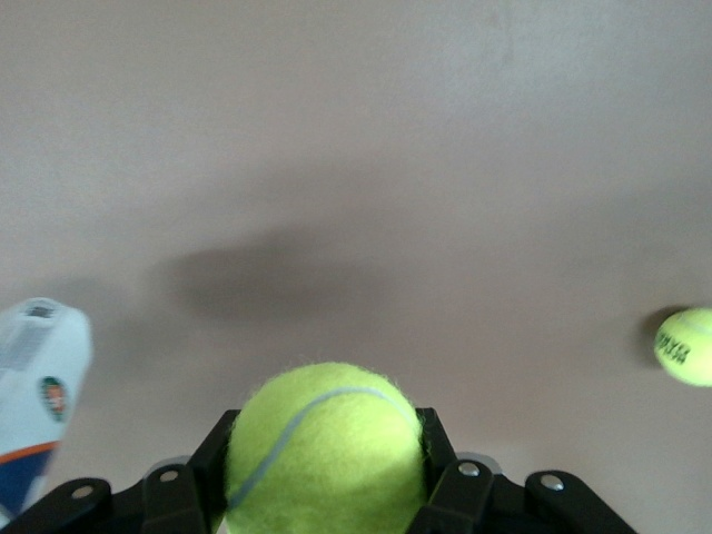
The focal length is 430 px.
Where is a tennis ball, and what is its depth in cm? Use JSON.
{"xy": [325, 445], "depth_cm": 11.8}
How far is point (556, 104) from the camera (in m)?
0.359
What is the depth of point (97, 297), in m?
0.445
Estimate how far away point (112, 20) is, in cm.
35.8
